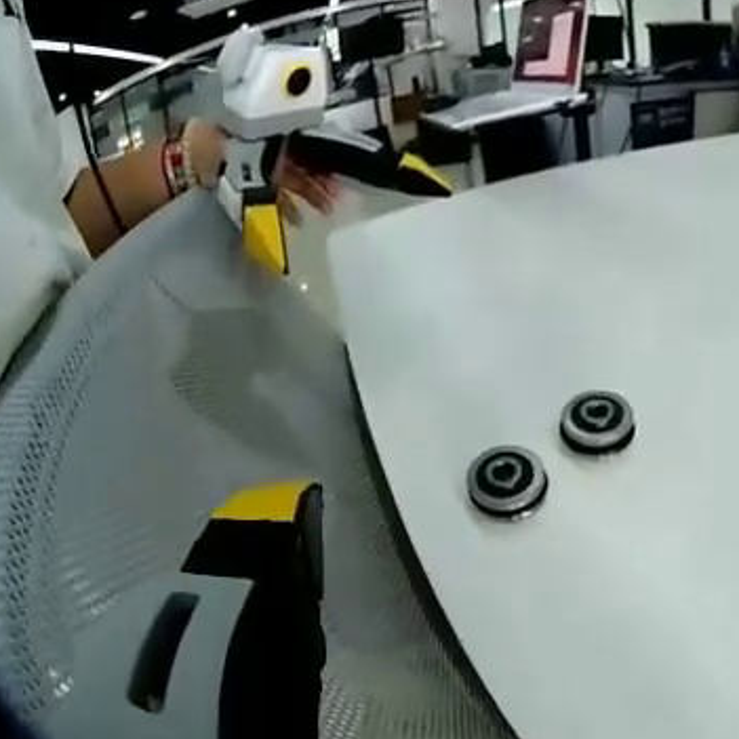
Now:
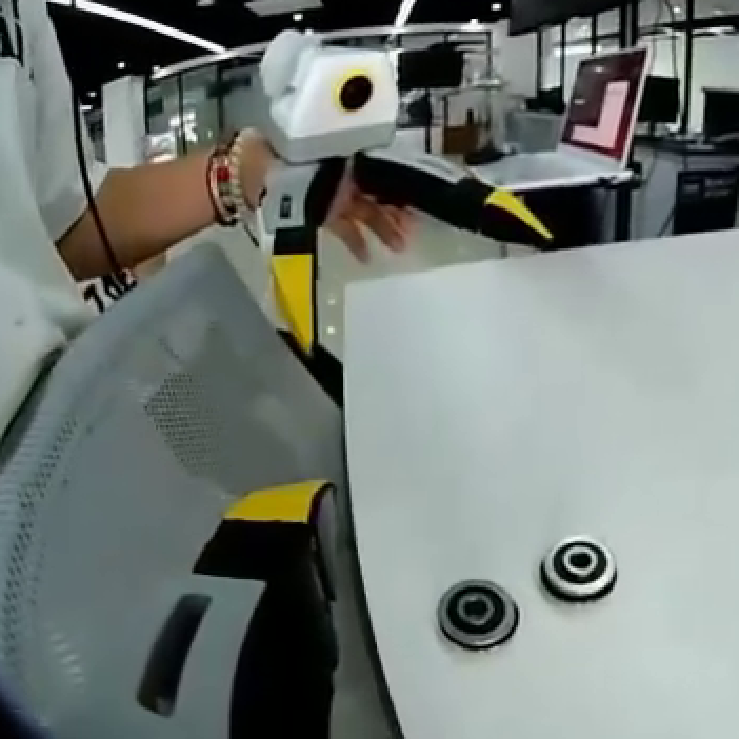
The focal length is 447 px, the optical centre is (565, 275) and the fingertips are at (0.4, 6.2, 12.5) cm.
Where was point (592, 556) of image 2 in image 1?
[609, 407]
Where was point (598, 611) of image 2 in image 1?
[621, 464]
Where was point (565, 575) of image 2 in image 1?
[584, 426]
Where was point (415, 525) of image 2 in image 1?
[430, 411]
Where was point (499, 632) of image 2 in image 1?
[529, 494]
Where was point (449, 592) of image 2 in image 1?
[476, 461]
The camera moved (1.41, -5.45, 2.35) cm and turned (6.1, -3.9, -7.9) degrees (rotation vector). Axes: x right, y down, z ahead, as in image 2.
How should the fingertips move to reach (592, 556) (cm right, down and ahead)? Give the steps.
Same point in image 1: (609, 407)
Lens distortion: too large to triangulate
Depth ≈ 21.9 cm
Right of the camera ≈ 1.6 cm
Down from the camera ≈ 16.1 cm
From the fingertips = (right, down, depth) - fingertips = (1.6, 16.1, 21.9) - (0.4, 6.2, 12.5) = (1.2, 9.9, 9.4) cm
Would the fingertips close on that exact spot? no
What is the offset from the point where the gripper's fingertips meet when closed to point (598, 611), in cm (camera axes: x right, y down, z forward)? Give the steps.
Same point in image 1: (621, 464)
Lens distortion: too large to triangulate
Depth ≈ 20.1 cm
Right of the camera ≈ 1.9 cm
Down from the camera ≈ 19.1 cm
From the fingertips = (right, down, depth) - fingertips = (1.9, 19.1, 20.1) - (0.4, 6.2, 12.5) = (1.5, 12.9, 7.6) cm
Would the fingertips close on that exact spot? no
